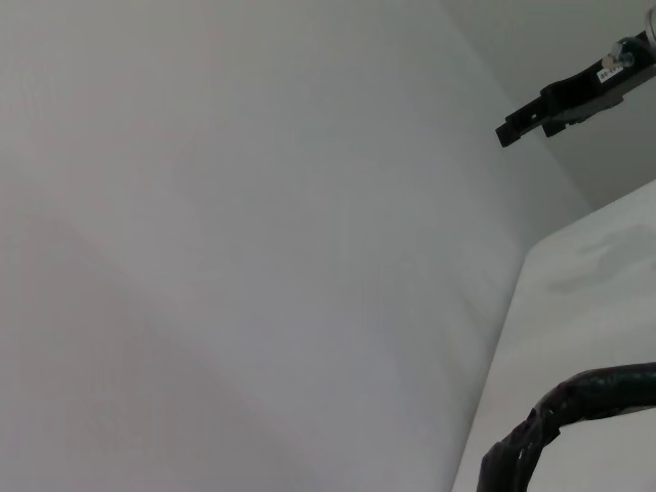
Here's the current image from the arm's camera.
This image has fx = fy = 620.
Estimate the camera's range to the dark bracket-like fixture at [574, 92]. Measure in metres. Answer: 0.471 metres
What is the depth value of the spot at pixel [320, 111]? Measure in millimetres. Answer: 621 millimetres
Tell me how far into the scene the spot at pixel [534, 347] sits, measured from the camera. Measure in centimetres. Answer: 63.8 centimetres
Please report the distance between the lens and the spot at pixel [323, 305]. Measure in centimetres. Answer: 52.4 centimetres
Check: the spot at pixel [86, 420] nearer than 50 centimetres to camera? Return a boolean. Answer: true
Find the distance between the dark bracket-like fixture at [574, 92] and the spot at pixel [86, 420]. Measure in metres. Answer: 0.401 metres
